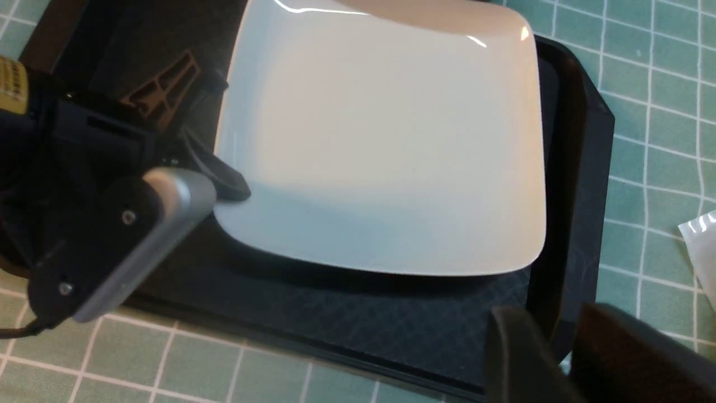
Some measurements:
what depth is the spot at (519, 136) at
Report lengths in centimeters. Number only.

40.9

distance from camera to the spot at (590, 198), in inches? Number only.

15.2

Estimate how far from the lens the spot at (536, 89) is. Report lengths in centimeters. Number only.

41.6

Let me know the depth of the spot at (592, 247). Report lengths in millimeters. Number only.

375

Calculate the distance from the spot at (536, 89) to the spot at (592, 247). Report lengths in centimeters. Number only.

13.6

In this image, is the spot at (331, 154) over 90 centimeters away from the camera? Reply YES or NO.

NO

